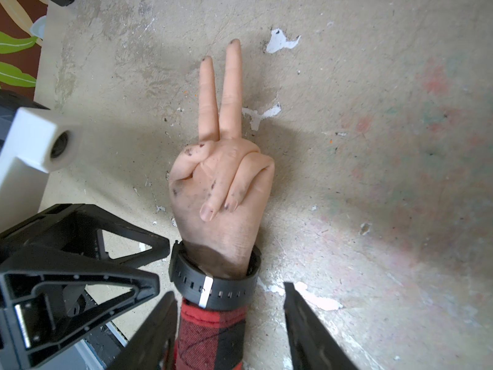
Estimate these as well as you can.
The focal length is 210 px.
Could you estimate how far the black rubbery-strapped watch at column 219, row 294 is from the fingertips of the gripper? 6 cm
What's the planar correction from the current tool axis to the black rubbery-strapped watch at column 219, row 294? left by 1 cm, down by 4 cm
